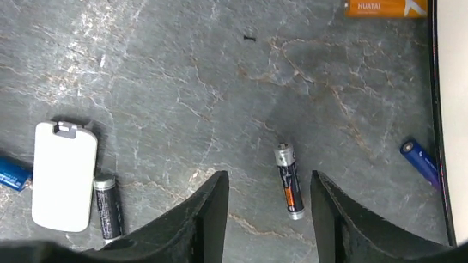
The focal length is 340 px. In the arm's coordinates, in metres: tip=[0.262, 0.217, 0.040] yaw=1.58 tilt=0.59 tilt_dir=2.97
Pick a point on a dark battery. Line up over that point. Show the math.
Dark battery: at (107, 199)
Where the gripper would land: (261, 154)
Offset right in the picture ≈ -0.078 m
Offset up in the picture ≈ -0.017 m
Picture right, in the arm's axes = (cos(yaw), sin(yaw)) = (cos(1.58), sin(1.58)) = (-0.009, 1.000)
Picture up, in the arm's axes = (-sin(yaw), cos(yaw)) = (-1.000, -0.009)
Move = offset right * picture right + offset up * picture up = -0.078 * (-0.009, 1.000) + (-0.017) * (-1.000, -0.009) = (0.018, -0.078) m
New position = tip + move = (0.262, 0.217) + (0.018, -0.078) = (0.280, 0.139) m
Length of the move = sqrt(0.018^2 + (-0.078)^2) = 0.080 m
Lined up to begin with (within 0.02 m)? 0.080 >= 0.02, so no
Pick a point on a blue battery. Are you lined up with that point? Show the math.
Blue battery: at (413, 152)
Where the gripper would land: (261, 154)
Offset right in the picture ≈ 0.079 m
Offset up in the picture ≈ 0.000 m
Picture right, in the arm's axes = (cos(yaw), sin(yaw)) = (cos(1.58), sin(1.58)) = (-0.009, 1.000)
Picture up, in the arm's axes = (-sin(yaw), cos(yaw)) = (-1.000, -0.009)
Move = offset right * picture right + offset up * picture up = 0.079 * (-0.009, 1.000) + 0.000 * (-1.000, -0.009) = (-0.001, 0.079) m
New position = tip + move = (0.262, 0.217) + (-0.001, 0.079) = (0.261, 0.296) m
Length of the move = sqrt((-0.001)^2 + 0.079^2) = 0.079 m
Lined up (within 0.02 m)? 0.079 >= 0.02, so no
